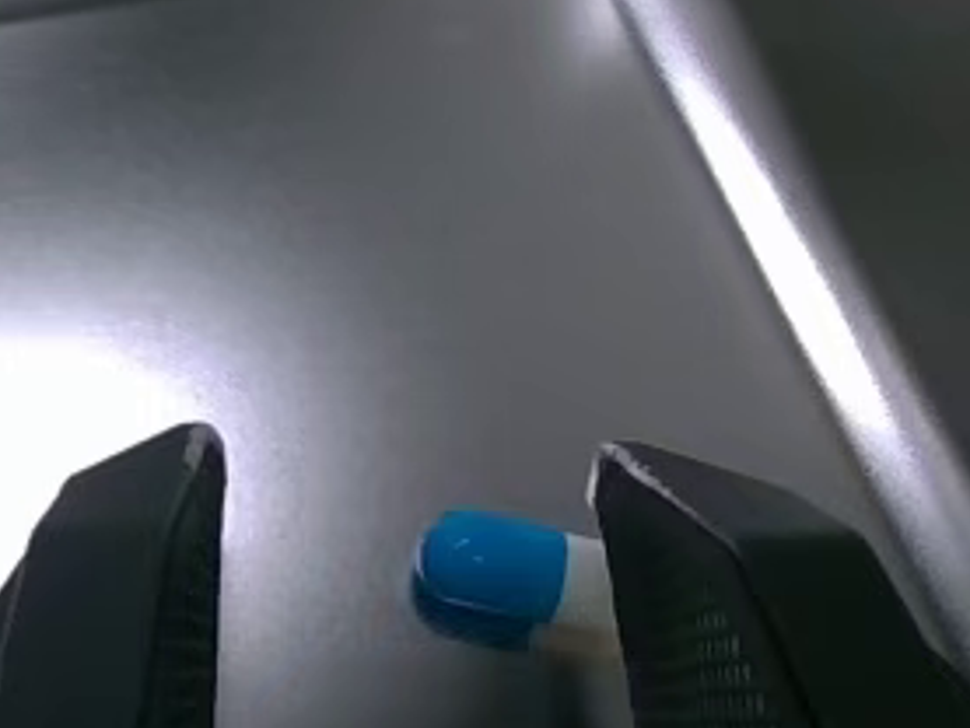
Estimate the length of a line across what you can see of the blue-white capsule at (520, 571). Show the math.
True size ≈ 1.0 cm
Edges: (510, 650), (527, 518)
Size in the image = √((527 − 510)² + (650 − 518)²) = 133 px
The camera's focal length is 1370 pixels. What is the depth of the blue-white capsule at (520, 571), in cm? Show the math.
Distance = focal length × true size ÷ size in the image = 1370 × 1.0 ÷ 133 = 10.3 cm
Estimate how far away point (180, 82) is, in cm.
12.9
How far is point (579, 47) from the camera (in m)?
0.137
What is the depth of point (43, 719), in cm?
6.5
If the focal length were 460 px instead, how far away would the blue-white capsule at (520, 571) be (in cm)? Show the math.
Distance = focal length × true size ÷ size in the image = 460 × 1.0 ÷ 133 = 3.5 cm
